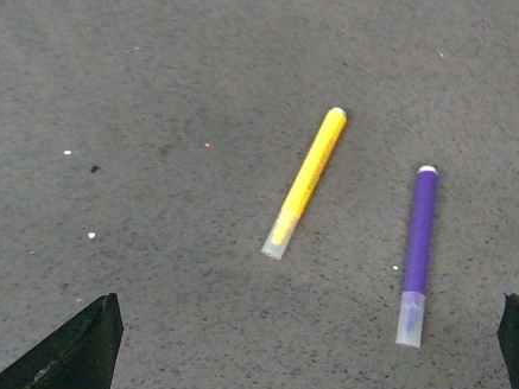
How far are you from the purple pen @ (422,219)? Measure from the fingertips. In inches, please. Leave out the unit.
10
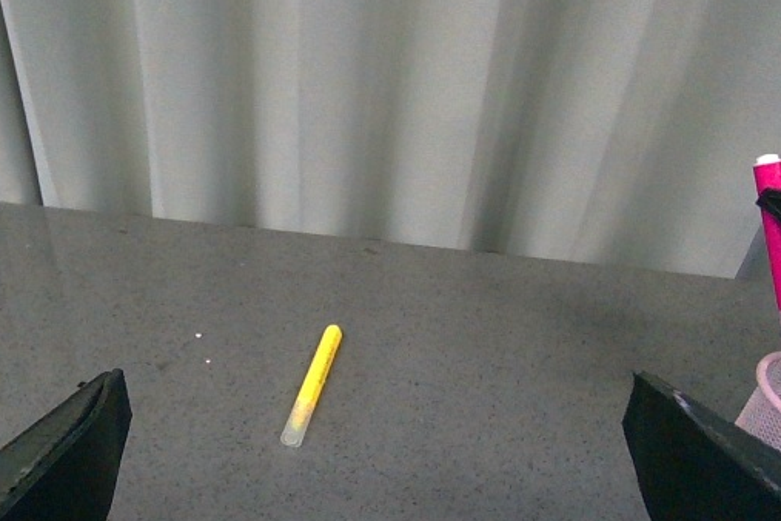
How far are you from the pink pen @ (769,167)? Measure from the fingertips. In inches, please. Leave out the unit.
13
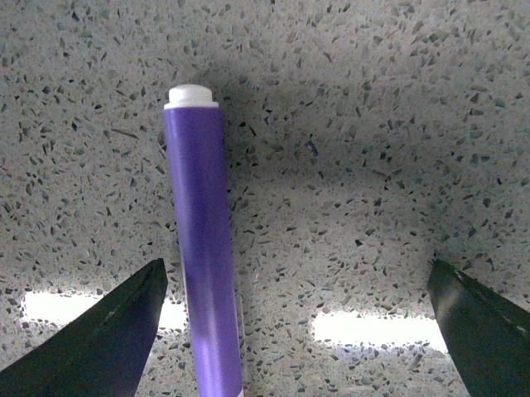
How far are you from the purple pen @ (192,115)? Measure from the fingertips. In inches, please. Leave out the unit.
2
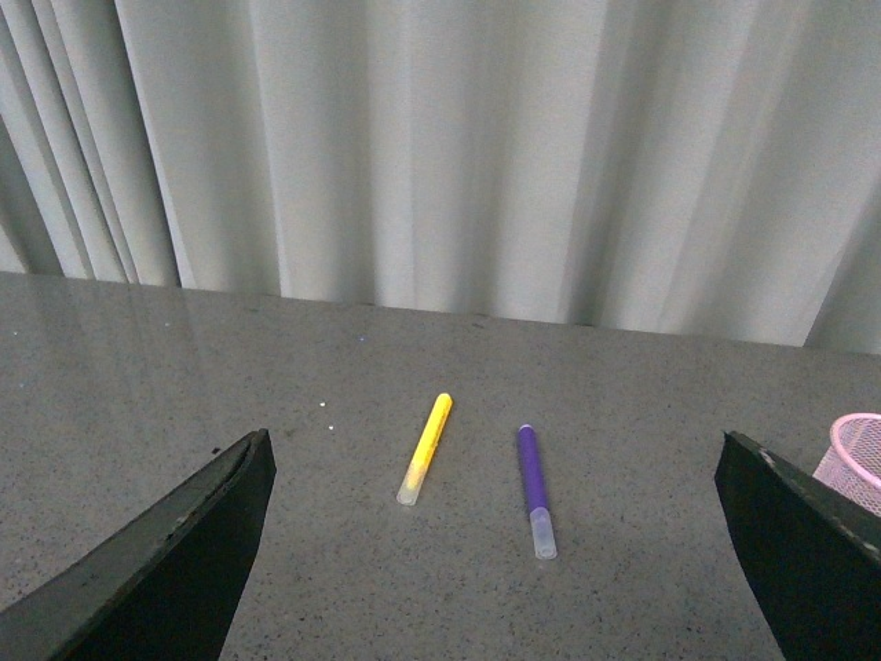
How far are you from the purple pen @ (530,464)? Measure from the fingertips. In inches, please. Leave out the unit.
15
